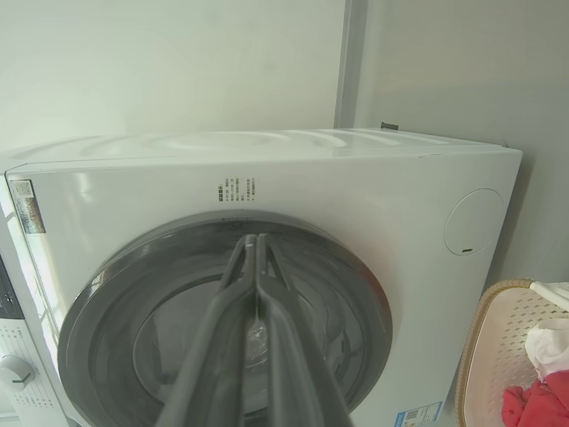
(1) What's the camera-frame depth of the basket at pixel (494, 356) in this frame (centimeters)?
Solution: 43 cm from the camera.
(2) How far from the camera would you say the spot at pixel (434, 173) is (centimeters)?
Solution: 44 cm from the camera.
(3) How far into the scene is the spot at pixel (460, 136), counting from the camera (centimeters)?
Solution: About 63 cm.
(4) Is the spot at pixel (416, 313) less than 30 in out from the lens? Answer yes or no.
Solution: yes
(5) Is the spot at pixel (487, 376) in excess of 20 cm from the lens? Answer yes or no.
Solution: yes
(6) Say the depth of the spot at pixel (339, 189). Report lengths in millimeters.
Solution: Maybe 414 mm.
